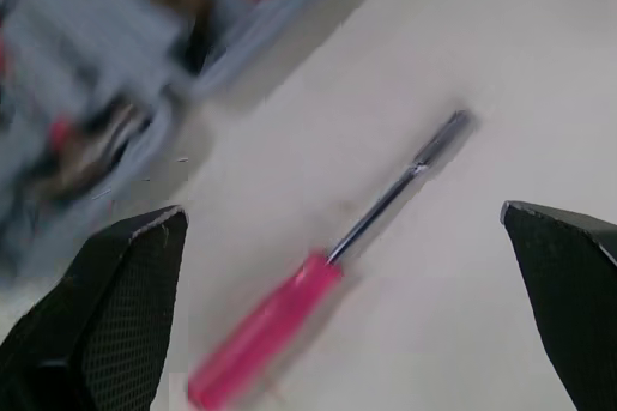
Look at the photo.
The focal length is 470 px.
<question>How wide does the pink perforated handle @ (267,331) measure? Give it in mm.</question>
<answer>21 mm.</answer>
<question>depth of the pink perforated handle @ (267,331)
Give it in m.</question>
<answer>0.197 m.</answer>
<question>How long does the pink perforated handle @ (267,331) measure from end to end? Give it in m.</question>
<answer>0.084 m.</answer>
